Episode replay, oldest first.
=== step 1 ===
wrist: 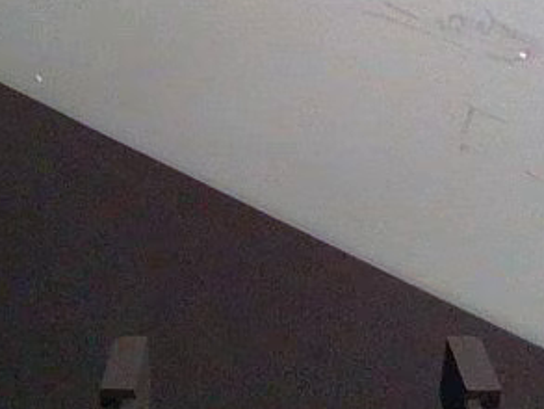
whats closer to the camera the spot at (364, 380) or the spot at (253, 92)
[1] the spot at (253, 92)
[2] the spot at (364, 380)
2
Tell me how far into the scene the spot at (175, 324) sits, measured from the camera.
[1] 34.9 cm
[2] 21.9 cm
1
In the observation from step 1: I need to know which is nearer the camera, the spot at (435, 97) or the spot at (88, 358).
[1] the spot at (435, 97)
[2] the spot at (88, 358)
2
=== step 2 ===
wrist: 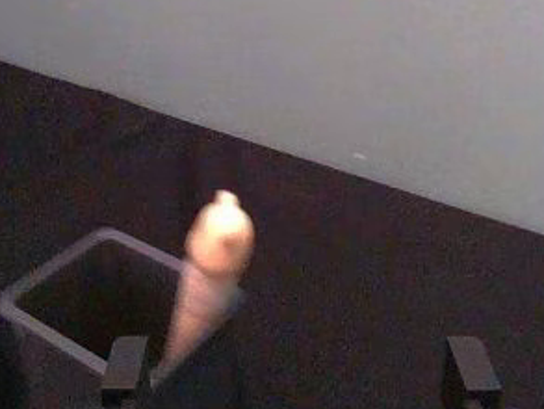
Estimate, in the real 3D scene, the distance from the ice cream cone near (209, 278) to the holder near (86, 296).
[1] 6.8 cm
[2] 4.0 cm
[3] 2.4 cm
1
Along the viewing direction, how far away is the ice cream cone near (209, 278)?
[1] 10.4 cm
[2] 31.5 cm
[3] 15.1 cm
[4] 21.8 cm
4
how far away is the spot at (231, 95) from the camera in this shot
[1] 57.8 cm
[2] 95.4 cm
1
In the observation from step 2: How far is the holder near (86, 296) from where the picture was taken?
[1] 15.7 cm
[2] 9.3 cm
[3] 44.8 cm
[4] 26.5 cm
4
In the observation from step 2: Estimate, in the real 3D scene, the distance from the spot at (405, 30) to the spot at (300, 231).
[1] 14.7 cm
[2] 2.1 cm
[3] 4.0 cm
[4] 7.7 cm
1
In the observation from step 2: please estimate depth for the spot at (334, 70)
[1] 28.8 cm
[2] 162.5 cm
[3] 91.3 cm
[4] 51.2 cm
4
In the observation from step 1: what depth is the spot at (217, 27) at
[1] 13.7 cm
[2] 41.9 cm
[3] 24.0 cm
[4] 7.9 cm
2
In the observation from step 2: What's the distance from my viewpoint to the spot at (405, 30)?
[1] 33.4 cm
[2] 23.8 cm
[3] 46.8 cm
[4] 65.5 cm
3
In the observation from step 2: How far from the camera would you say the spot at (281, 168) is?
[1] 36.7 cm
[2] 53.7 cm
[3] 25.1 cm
2
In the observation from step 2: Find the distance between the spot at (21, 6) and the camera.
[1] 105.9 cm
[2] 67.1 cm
2
